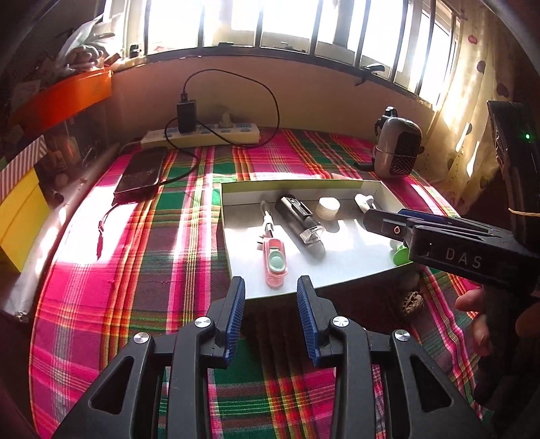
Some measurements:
- Let me know the depth of the white cap at (329, 206). Use a full sentence.
- The scene depth at the white cap at (329, 206) is 250 millimeters.
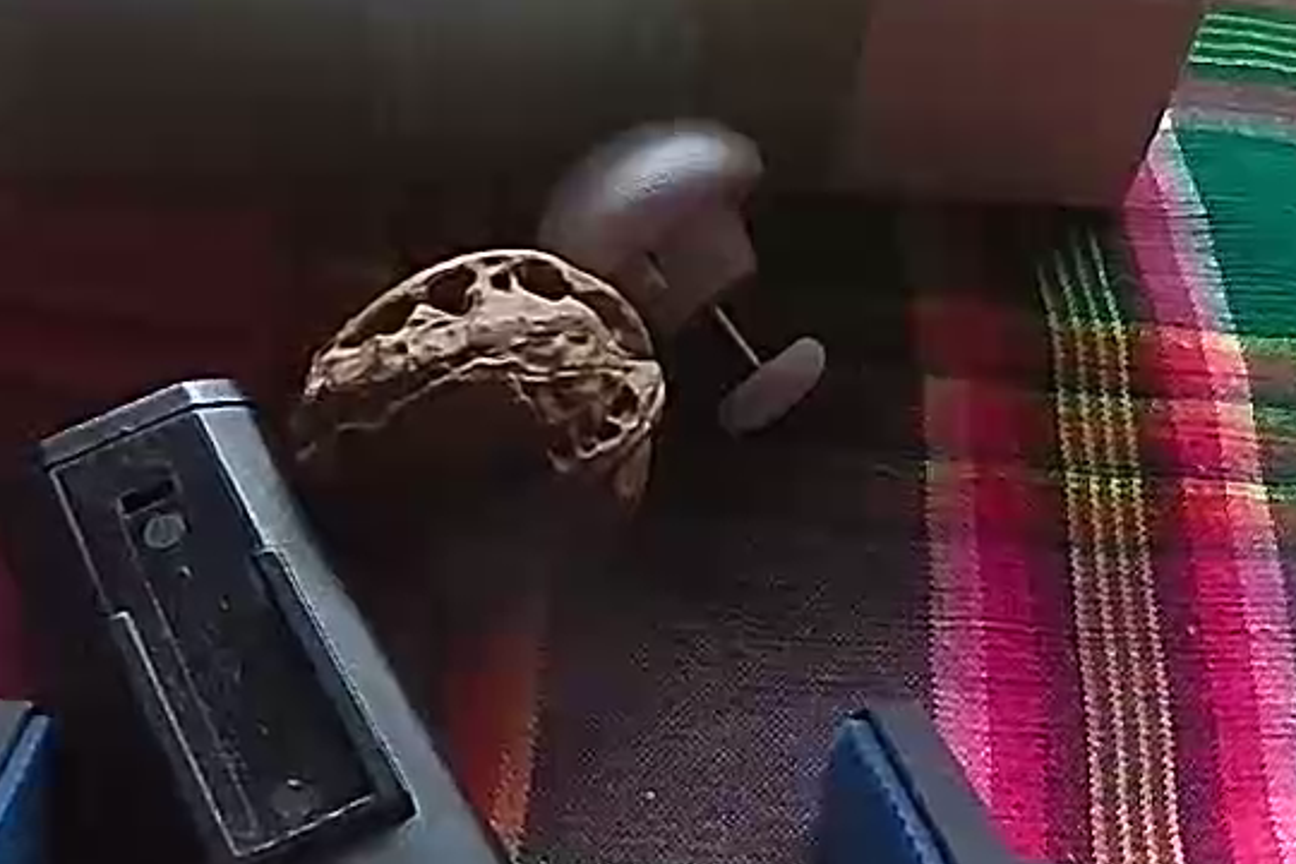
- Let me know the depth of the walnut at (505, 361). Tell me briefly.
- The scene depth at the walnut at (505, 361) is 120 millimeters.
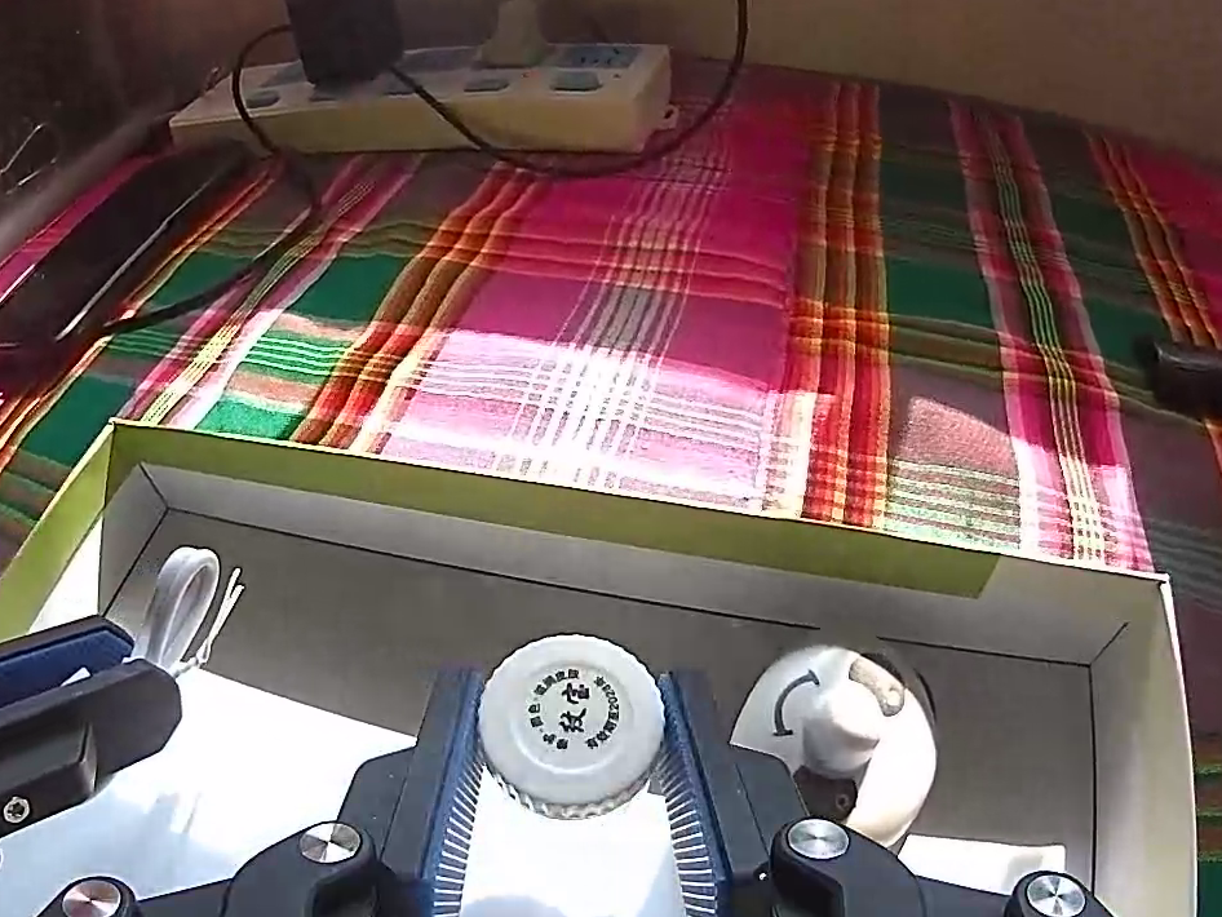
- Let me know the depth of the plaid cloth at (872, 304). Use a full sentence.
- The scene depth at the plaid cloth at (872, 304) is 232 millimeters.
